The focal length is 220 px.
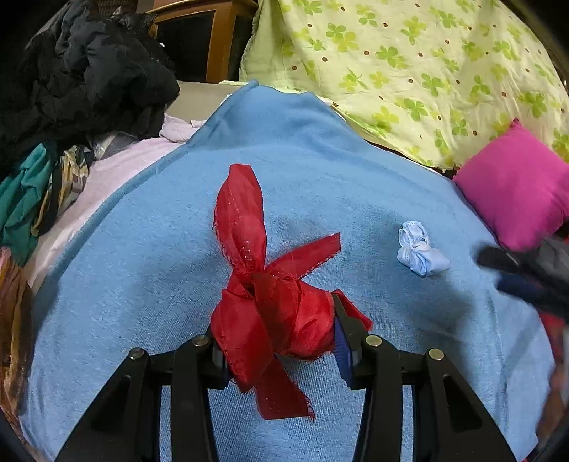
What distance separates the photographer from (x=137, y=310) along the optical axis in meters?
0.14

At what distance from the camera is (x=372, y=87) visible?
1.912ft

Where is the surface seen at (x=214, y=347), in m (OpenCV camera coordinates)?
(-0.028, 0.041, 0.078)

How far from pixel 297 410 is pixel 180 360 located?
63 mm

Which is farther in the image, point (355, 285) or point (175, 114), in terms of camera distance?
point (175, 114)

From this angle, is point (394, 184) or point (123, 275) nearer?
point (123, 275)

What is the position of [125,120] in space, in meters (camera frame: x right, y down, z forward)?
(-0.318, -0.248, 0.298)

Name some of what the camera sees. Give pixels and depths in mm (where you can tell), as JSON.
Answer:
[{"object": "blue blanket", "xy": [142, 270], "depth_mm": 163}, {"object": "green clover quilt", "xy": [409, 64]}, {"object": "red ribbon", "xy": [270, 306], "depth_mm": 93}]

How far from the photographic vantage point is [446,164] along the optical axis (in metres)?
0.60

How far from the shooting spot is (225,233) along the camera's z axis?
0.13 meters

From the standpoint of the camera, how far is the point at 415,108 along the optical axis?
0.58 meters

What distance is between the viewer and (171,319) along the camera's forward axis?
142 millimetres

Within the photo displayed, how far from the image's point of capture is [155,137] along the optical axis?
1.233 ft

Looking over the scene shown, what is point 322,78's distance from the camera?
0.55m

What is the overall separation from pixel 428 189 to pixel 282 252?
38.0 centimetres

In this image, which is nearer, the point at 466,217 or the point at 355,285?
the point at 355,285

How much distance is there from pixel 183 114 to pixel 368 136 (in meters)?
0.51

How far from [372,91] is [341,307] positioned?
798 mm
